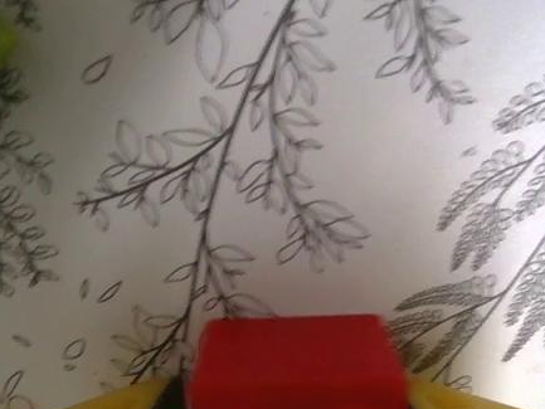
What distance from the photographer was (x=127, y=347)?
89 millimetres

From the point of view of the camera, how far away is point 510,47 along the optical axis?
2.91 inches

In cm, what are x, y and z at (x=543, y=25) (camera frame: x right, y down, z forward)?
(4.0, -2.7, 7.3)

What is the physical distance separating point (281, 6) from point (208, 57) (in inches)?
0.52

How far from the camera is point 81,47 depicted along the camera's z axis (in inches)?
2.95

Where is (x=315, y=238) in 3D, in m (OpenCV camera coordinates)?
(0.007, 0.006, 0.083)

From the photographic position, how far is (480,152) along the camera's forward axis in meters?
0.078

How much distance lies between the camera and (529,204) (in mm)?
81

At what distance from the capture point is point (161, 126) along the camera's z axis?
7.8 centimetres

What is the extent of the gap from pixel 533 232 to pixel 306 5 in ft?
0.172

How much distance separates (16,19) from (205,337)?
2.27 inches

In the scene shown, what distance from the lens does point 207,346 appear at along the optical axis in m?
0.080

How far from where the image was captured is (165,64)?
7.5 centimetres

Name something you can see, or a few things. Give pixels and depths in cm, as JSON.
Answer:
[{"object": "small red brick", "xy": [293, 379], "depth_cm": 7.1}]
